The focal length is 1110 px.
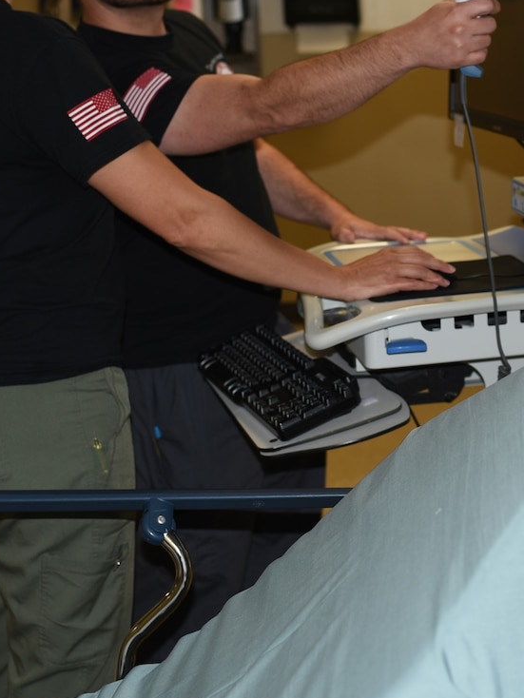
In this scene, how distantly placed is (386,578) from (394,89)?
408 cm

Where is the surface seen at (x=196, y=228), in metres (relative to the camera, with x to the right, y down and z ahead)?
(-0.10, -0.19, 1.71)

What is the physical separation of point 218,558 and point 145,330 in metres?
0.48

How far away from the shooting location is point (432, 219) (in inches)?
197

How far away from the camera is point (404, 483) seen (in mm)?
1135

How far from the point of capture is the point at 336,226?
2.35 meters

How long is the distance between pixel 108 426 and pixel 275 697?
79 cm

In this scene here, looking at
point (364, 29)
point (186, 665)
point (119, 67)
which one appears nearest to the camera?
point (186, 665)

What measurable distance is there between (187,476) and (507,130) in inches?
36.7

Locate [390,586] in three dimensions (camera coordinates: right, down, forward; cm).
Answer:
(11, 21, 100)

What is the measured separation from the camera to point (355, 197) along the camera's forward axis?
16.3 feet

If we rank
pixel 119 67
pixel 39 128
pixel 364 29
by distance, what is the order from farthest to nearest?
pixel 364 29 > pixel 119 67 > pixel 39 128

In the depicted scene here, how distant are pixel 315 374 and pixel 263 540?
0.72 metres

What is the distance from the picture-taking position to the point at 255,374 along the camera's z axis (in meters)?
1.94

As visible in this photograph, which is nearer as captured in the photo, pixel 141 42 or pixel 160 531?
pixel 160 531

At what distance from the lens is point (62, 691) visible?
1.77m

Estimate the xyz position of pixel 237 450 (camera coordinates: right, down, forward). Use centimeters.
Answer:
(-5, 21, 230)

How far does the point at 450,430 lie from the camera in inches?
44.8

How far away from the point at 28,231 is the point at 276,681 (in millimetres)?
831

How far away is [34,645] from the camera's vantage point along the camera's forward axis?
1746 millimetres

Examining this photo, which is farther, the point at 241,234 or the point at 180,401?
the point at 180,401

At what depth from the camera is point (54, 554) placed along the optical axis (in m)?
1.72

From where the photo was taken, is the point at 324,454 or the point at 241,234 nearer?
the point at 241,234
